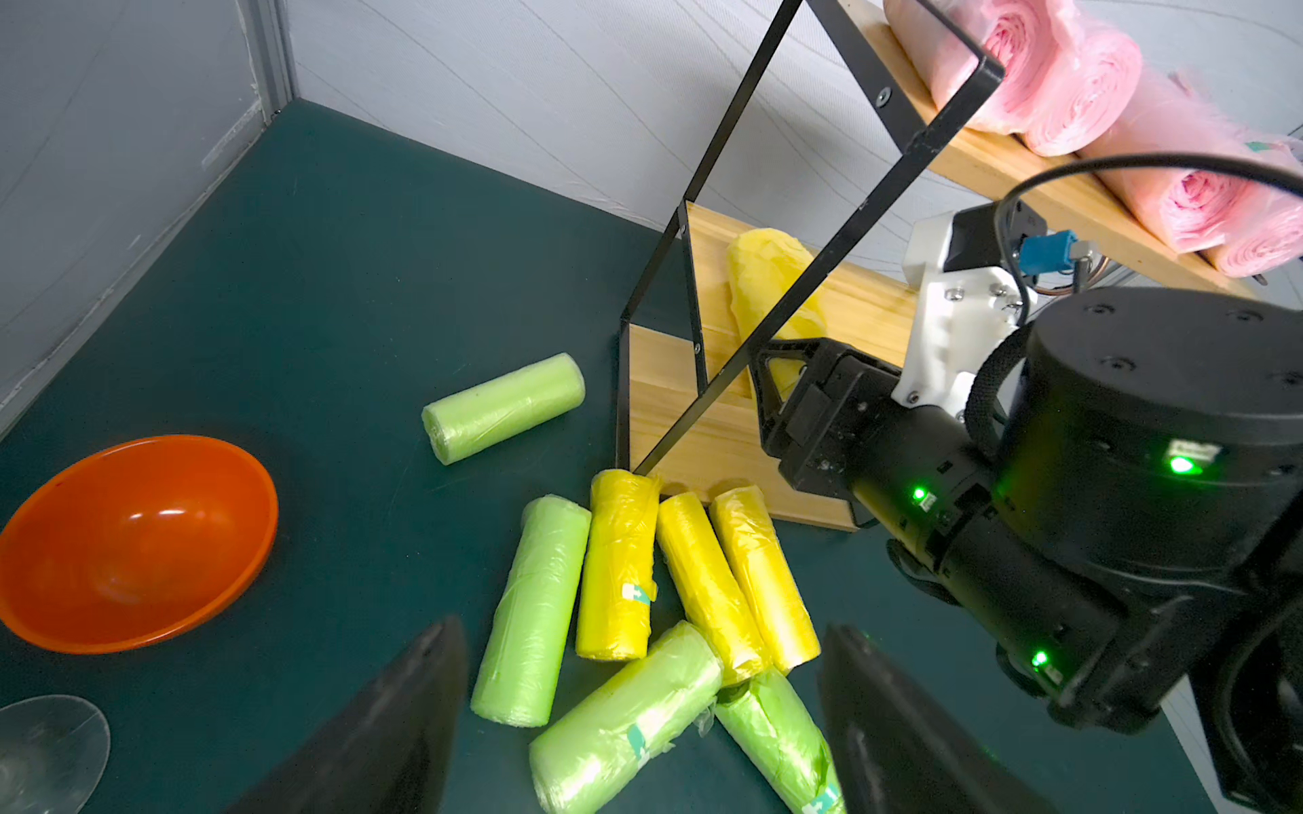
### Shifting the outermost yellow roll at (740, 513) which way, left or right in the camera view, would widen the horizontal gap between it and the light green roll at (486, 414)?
right

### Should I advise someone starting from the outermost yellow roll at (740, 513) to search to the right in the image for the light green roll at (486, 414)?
no

